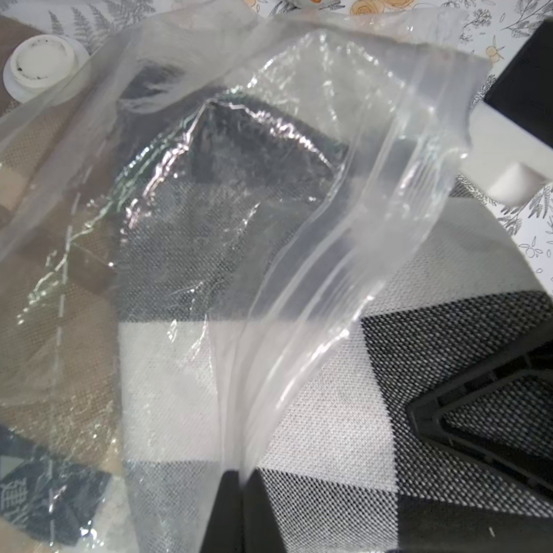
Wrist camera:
Along its longest axis, how long is the white valve cap located at x=42, y=65? Round it.
7 centimeters
open gripper how much for the white valve cap located at x=42, y=65? Round it.
4 centimeters
please estimate depth for the white valve cap located at x=42, y=65
Round it.
28 centimeters
